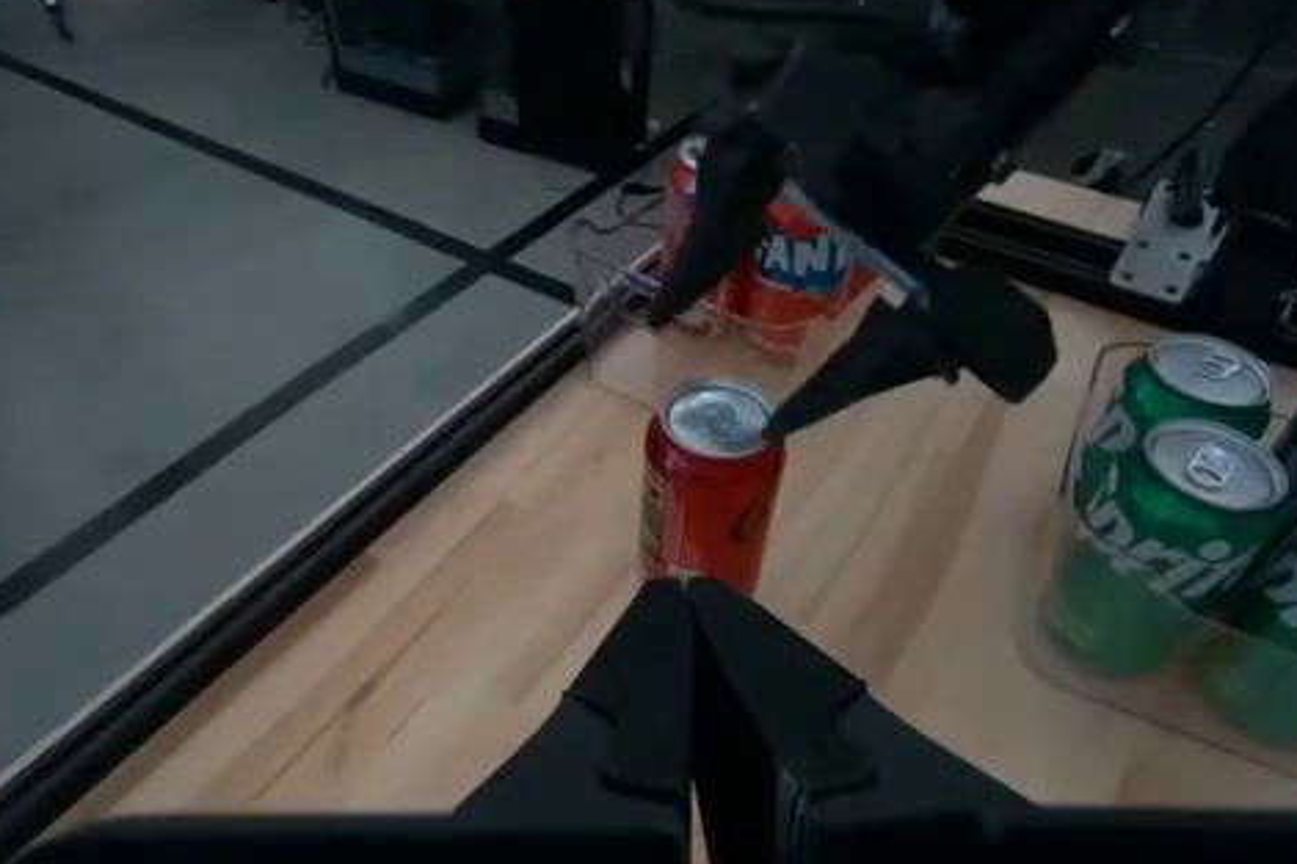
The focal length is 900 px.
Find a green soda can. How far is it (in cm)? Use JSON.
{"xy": [1196, 376], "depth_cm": 41.8}
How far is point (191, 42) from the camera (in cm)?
345.7
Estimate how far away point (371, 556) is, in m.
0.512
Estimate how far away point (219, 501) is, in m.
1.729
